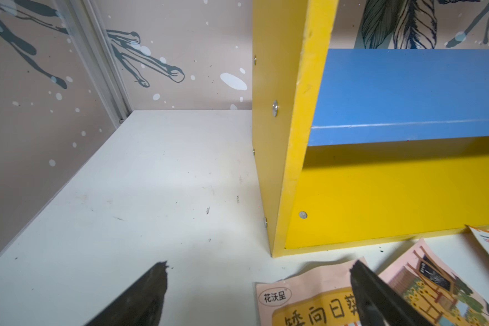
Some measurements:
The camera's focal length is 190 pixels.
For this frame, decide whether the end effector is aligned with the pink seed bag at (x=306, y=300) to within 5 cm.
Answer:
no
